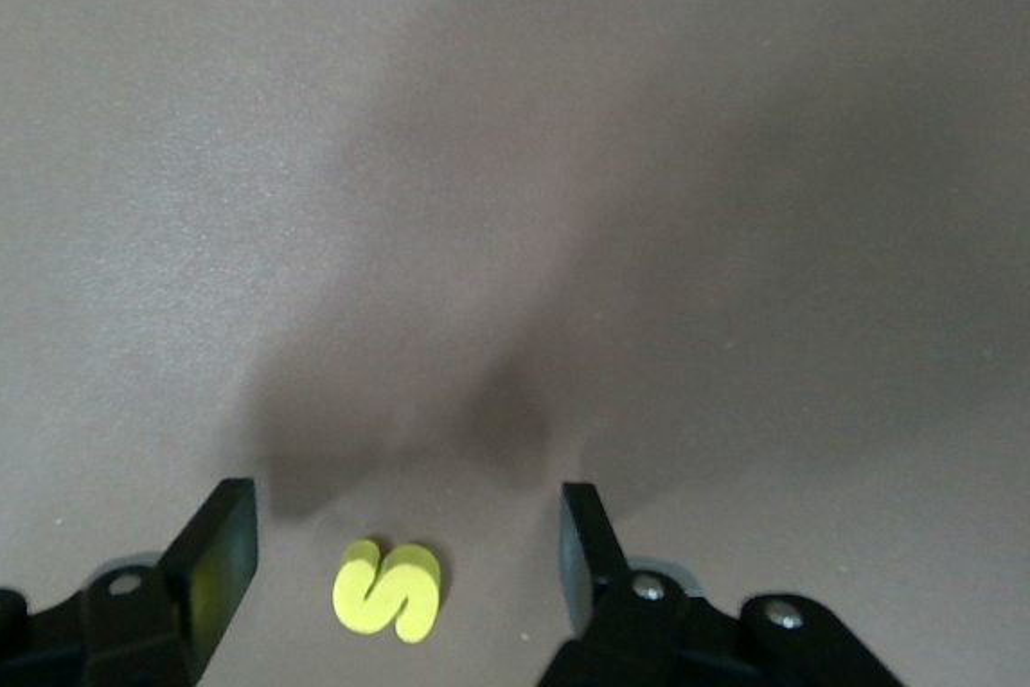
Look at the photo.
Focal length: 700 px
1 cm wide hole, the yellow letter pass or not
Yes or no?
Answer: no
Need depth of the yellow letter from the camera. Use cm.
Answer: 15.7 cm
